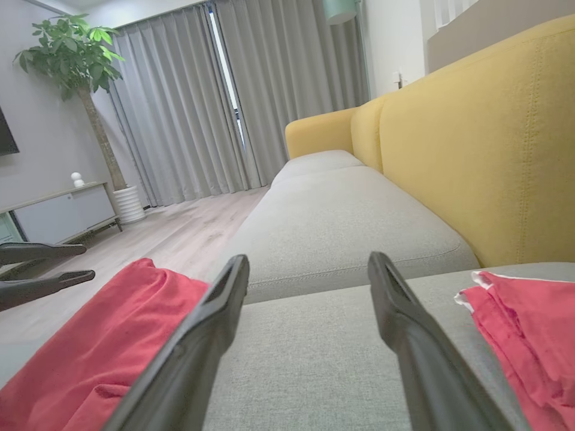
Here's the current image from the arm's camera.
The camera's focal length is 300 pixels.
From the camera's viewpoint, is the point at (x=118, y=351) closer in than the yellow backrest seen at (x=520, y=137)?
yes
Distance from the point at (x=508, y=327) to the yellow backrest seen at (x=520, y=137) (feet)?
It's about 1.1 feet.
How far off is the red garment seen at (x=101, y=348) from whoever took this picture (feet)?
Around 0.9 feet.
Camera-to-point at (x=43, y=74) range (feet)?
The camera is 9.1 feet from the point at (x=43, y=74).
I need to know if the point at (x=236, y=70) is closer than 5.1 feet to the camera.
no
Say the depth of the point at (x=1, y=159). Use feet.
I'd estimate 7.5 feet.
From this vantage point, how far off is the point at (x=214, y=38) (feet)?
That's 11.0 feet.
